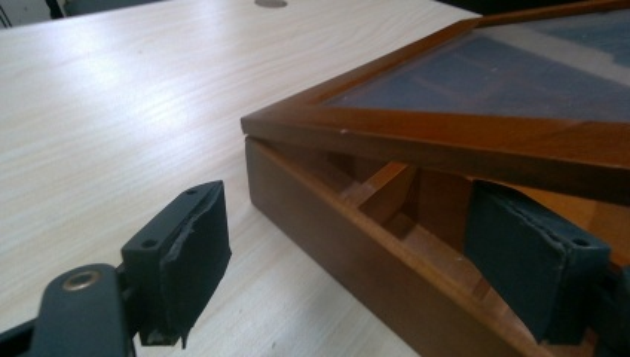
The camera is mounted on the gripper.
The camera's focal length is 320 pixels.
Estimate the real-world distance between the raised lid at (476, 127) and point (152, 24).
About 418 mm.

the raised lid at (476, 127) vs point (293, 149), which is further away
Point (293, 149).

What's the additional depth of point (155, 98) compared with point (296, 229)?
About 99 mm.

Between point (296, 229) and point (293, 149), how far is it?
About 44 mm.

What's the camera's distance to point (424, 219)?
About 192 mm.

